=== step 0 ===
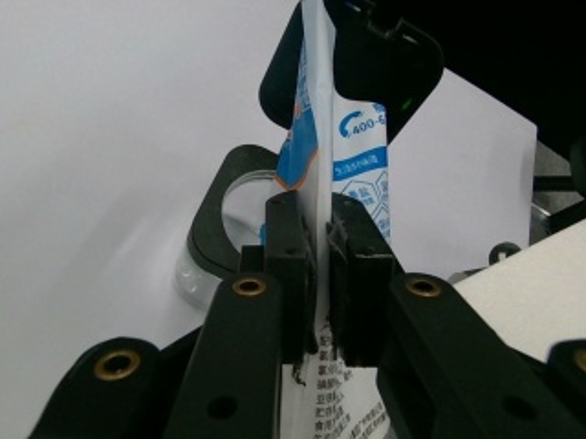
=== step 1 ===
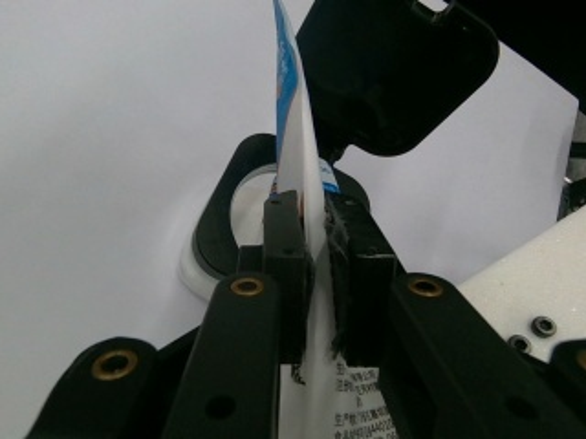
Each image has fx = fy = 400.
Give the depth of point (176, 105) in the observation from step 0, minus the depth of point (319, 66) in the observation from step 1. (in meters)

0.137 m

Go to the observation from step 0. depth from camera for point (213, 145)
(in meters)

~0.304 m

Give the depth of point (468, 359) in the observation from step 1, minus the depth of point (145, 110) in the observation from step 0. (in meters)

-0.237 m

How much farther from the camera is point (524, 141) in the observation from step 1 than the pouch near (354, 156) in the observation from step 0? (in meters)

0.257 m

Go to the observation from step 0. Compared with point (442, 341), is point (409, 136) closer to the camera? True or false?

false

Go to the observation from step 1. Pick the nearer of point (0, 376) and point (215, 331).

point (215, 331)

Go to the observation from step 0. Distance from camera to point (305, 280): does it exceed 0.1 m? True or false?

false

